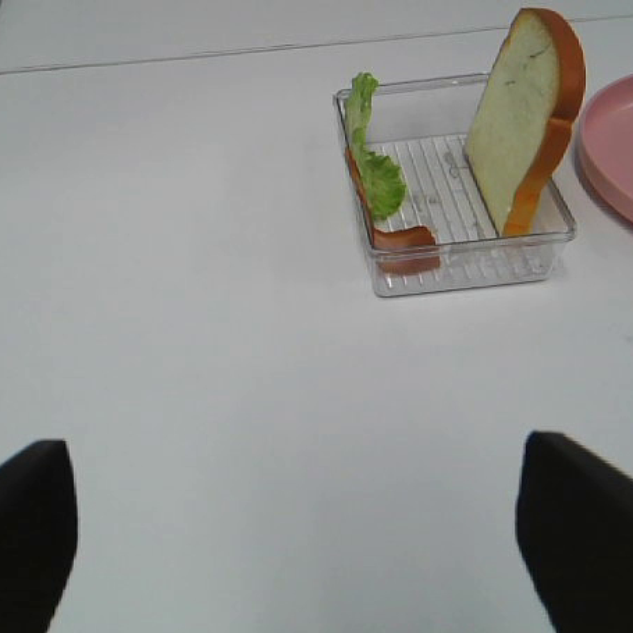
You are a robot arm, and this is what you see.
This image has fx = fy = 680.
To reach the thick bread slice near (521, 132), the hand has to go right.
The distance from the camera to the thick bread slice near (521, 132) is 46.2 cm.
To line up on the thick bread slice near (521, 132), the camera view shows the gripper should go up.
